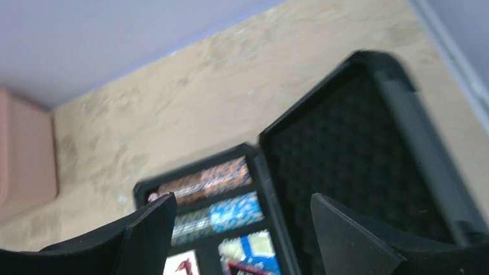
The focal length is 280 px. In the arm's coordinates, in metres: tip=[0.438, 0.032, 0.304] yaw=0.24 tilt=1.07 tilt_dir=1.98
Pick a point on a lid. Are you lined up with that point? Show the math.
Lid: pixel (351, 146)
Spot straight below the gripper: (296, 209)
Error right in the image ~ 0.069 m
Error up in the image ~ 0.058 m
Image right, in the arm's axes = (cos(yaw), sin(yaw)) = (cos(0.24), sin(0.24)) = (0.971, 0.238)
Image up, in the arm's axes = (-sin(yaw), cos(yaw)) = (-0.238, 0.971)
Move = error right * image right + error up * image up = 0.069 * (0.971, 0.238) + 0.058 * (-0.238, 0.971) = (0.053, 0.073) m
Target = tip + move = (0.438, 0.032) + (0.053, 0.073) = (0.491, 0.105) m
Distance to move = sqrt(0.053**2 + 0.073**2) = 0.090 m
Lined up (within 0.02 m)? 0.090 >= 0.02, so no
